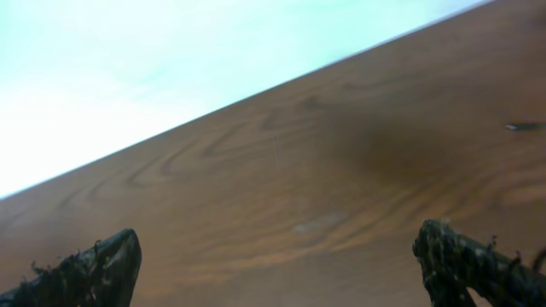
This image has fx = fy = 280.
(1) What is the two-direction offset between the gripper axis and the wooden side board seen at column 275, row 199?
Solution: Move 0.007 meters right and 0.189 meters down.
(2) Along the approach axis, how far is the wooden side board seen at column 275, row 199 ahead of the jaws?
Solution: Around 0.312 meters forward.
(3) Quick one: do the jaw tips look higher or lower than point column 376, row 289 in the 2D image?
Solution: The jaw tips are higher in the 2D image.
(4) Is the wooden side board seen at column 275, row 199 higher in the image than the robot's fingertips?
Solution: Yes.
